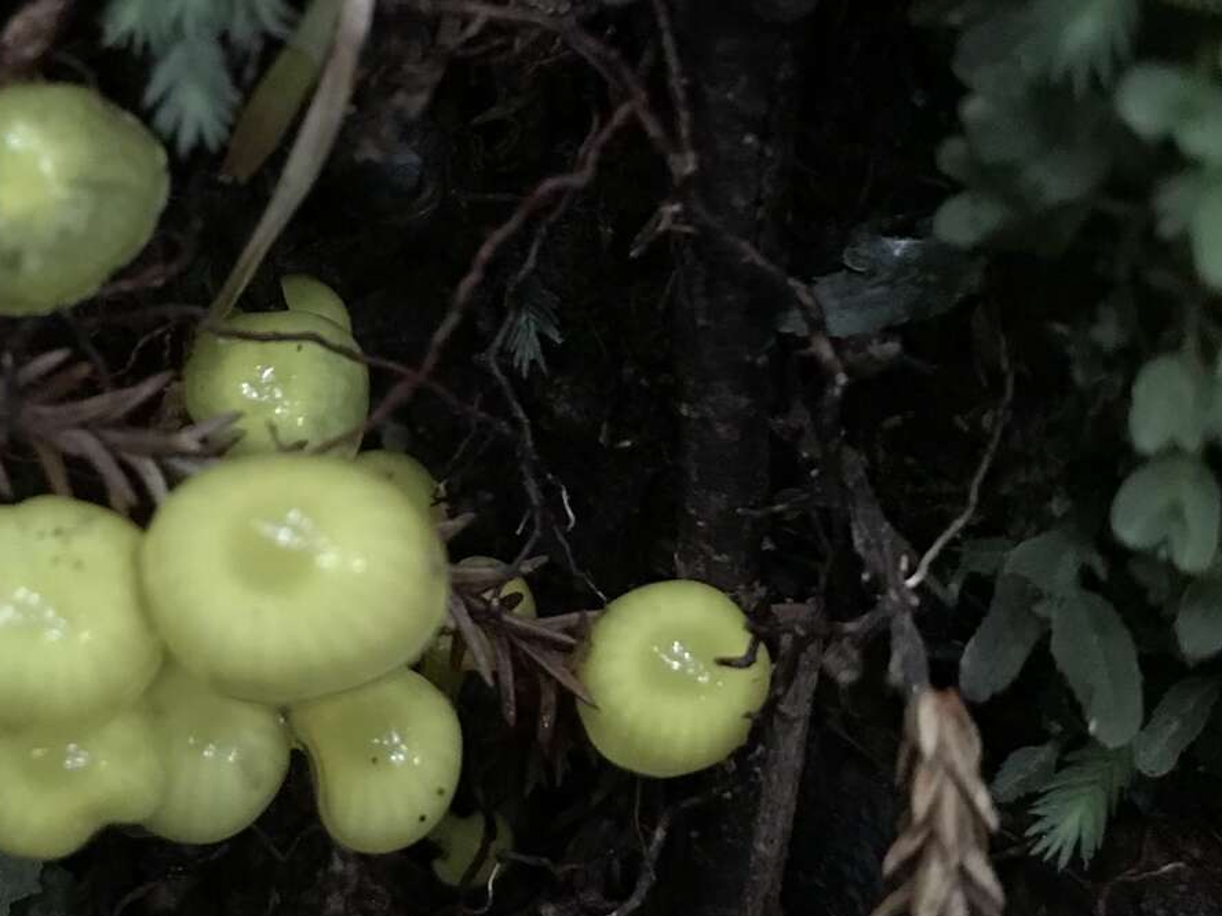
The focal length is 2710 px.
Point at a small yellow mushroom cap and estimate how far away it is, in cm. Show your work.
Pixel: (292, 576)
Edge pixels: (145, 570), (445, 584)
Apparent size = √((445 − 145)² + (584 − 570)²) = 300 px
Physical size ≈ 1.6 cm
Depth = focal length × physical size / apparent size = 2710 × 1.6 / 300 = 14.5 cm
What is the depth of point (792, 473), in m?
0.177
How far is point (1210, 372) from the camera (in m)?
0.150
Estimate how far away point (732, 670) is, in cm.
16.2
